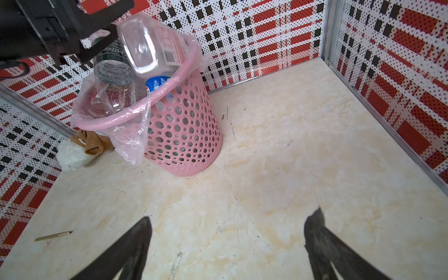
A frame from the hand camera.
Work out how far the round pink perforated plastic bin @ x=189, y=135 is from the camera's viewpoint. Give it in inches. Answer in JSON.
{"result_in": 12.9}
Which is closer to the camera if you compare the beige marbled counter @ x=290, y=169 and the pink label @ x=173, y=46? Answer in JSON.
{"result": "pink label"}
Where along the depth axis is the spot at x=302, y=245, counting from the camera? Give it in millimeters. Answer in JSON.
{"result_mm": 286}
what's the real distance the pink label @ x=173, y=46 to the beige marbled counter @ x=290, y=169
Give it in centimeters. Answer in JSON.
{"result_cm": 34.1}
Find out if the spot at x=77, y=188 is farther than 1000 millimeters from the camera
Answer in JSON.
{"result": false}
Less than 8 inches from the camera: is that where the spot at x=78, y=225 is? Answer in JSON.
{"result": false}
